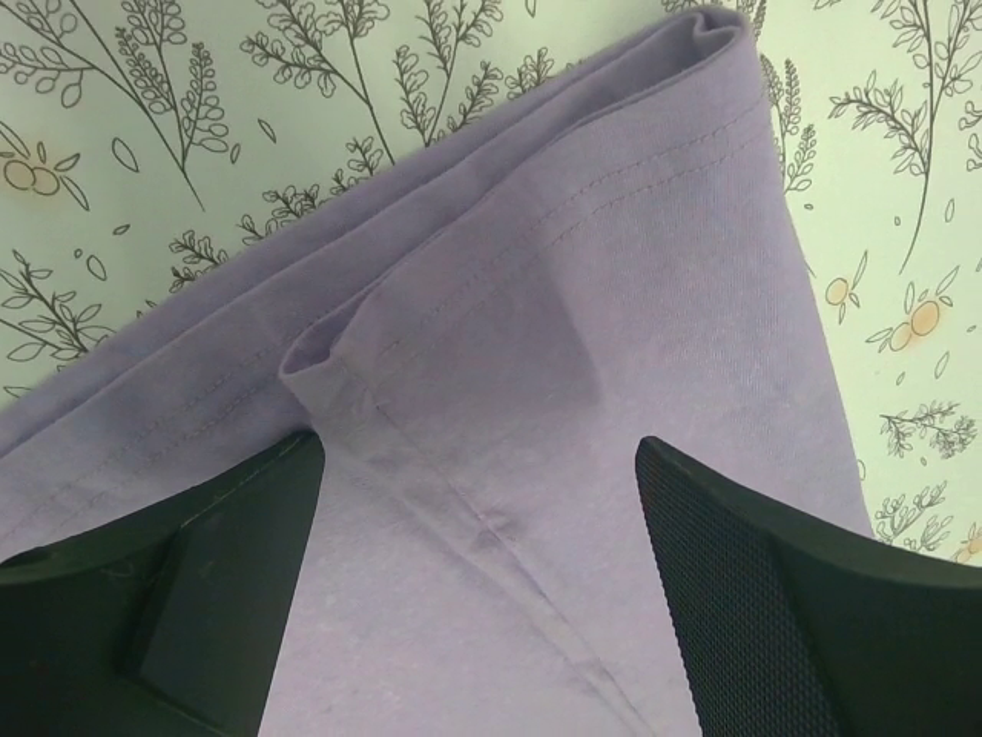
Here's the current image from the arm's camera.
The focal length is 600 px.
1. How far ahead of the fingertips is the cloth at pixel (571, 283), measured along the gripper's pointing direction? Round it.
About 3 cm along the axis.
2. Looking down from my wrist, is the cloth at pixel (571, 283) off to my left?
no
